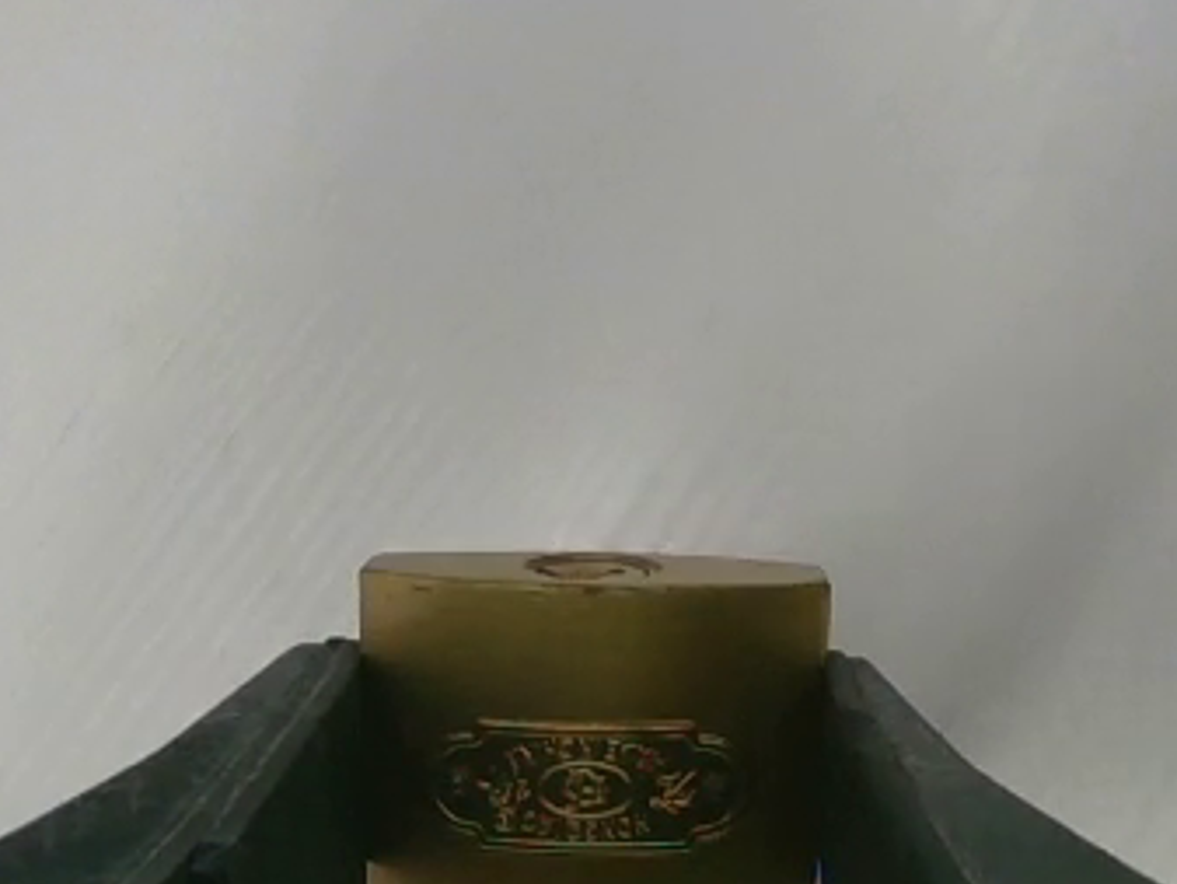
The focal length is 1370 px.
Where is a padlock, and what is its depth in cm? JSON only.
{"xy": [598, 721], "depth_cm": 13.6}
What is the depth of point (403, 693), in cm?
14.0
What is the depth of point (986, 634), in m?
0.212
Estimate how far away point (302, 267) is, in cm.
22.5
